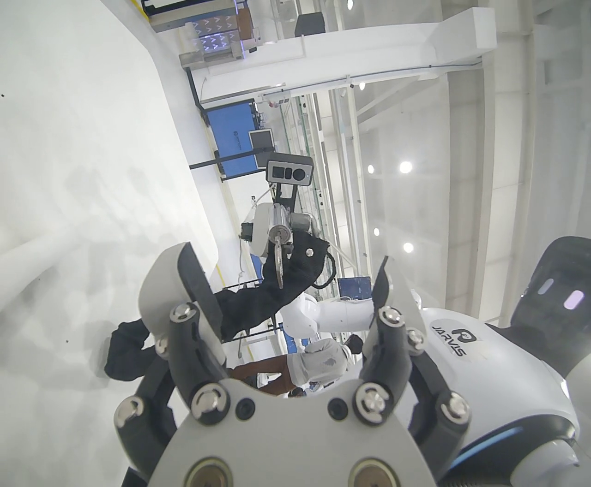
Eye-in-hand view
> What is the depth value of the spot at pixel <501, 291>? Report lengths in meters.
4.194 m.
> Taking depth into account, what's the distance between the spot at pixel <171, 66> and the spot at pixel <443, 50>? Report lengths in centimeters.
436.6 cm.
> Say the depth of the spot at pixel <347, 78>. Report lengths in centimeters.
365.0 cm.
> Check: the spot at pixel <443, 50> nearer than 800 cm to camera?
Yes.
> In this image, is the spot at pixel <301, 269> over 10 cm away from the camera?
Yes.
